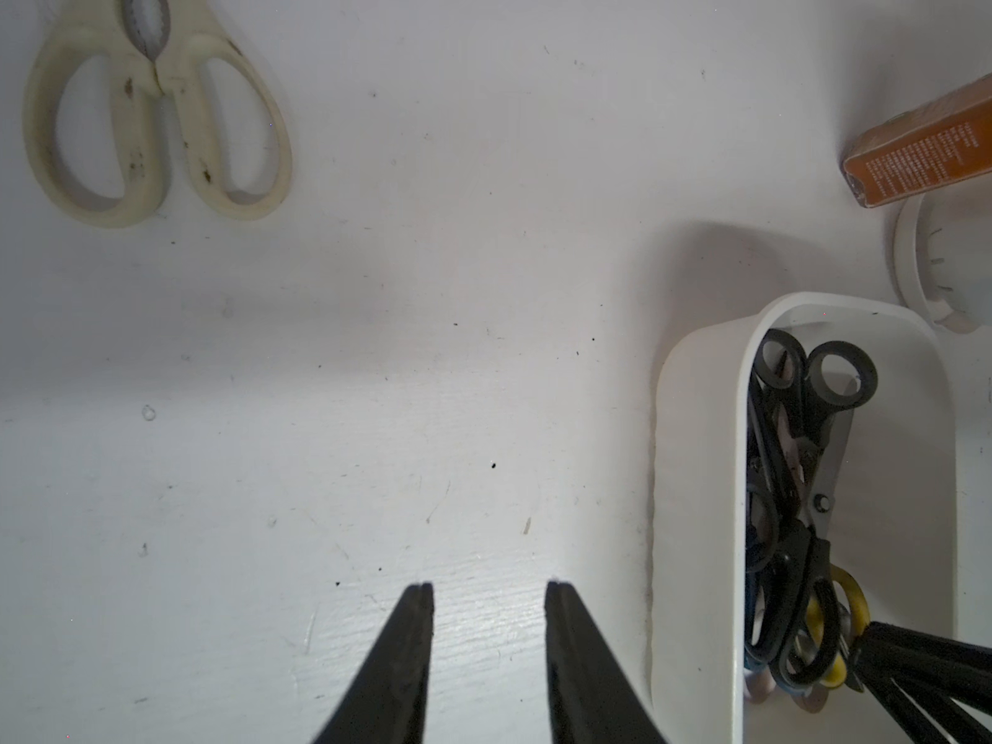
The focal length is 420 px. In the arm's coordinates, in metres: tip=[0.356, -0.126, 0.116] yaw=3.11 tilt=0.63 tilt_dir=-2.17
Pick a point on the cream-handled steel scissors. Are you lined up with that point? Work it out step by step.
Cream-handled steel scissors: pixel (87, 32)
Where the gripper would land if lowered vertically: (409, 493)
Gap right in the picture: about -0.118 m
Gap up in the picture: about 0.166 m
Picture right, in the arm's axes = (cos(yaw), sin(yaw)) = (cos(3.11), sin(3.11)) = (-1.000, 0.032)
Picture up, in the arm's axes = (-sin(yaw), cos(yaw)) = (-0.032, -1.000)
Move = gap right * picture right + gap up * picture up = -0.118 * (-1.000, 0.032) + 0.166 * (-0.032, -1.000) = (0.113, -0.170) m
Goal = tip + move = (0.356, -0.126) + (0.113, -0.170) = (0.469, -0.296) m
Length of the move = sqrt(0.113^2 + (-0.170)^2) = 0.204 m
Lined up (within 0.02 m)? 0.204 >= 0.02, so no
